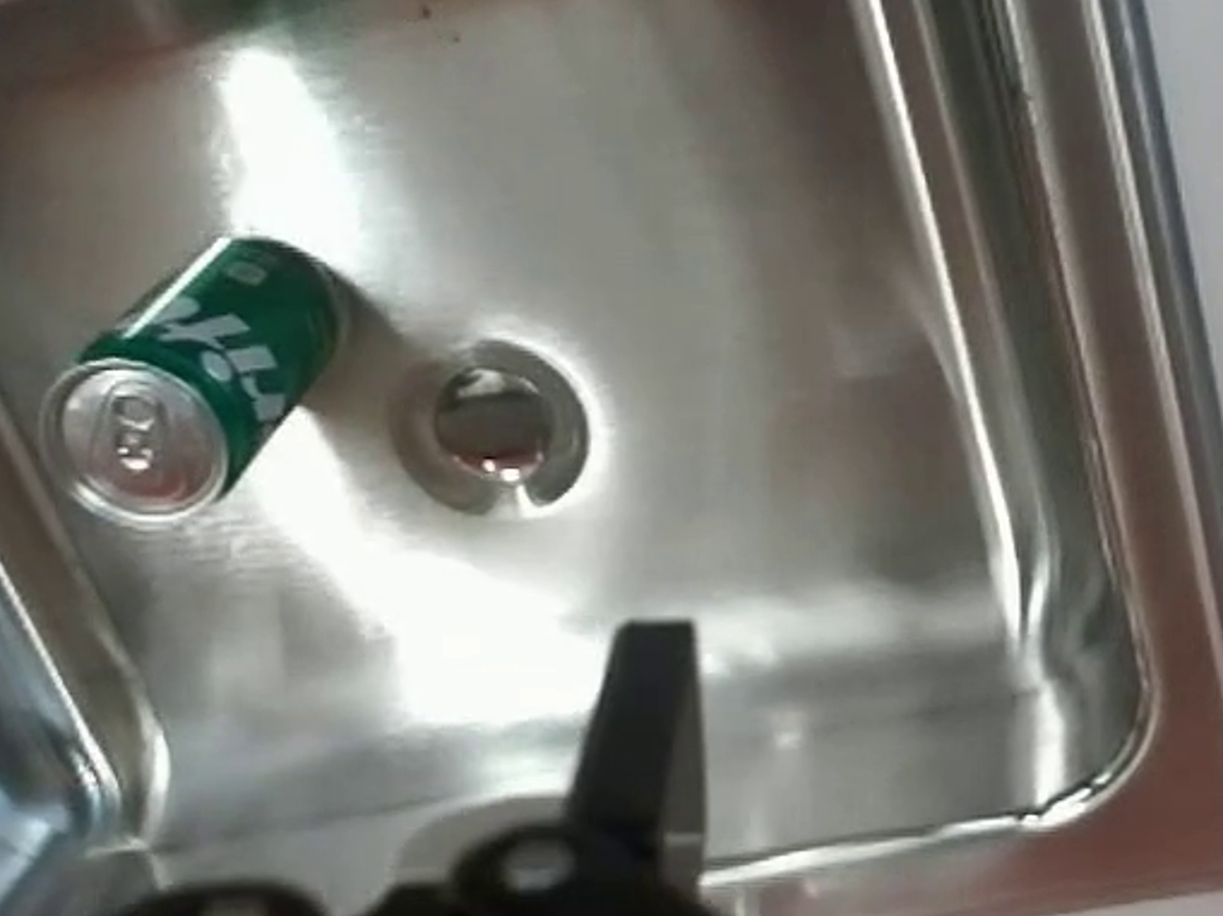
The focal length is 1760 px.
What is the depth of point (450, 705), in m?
0.654
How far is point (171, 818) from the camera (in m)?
0.650
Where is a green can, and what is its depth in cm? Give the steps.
Position in the image: (181, 388)
Opposite edges: (130, 312), (260, 443)
Size in pixels = √((260 − 130)² + (443 − 312)²) = 185 px
Real size ≈ 5.3 cm
Distance = focal length × real size ÷ size in pixels = 1760 × 5.3 ÷ 185 = 50.4 cm
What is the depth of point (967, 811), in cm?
55.0
